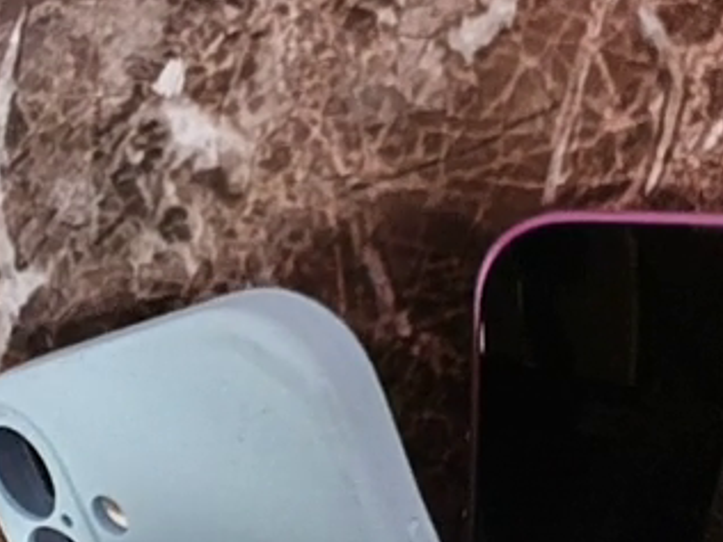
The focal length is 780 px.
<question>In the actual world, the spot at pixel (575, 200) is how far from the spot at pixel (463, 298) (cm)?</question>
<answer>My estimate is 2.1 cm.</answer>
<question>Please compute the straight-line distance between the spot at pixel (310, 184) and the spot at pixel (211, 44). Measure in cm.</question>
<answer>Approximately 2.6 cm.</answer>
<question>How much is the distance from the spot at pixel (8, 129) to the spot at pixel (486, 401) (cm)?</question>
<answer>About 8.9 cm apart.</answer>
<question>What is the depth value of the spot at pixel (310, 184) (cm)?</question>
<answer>Roughly 11.4 cm.</answer>
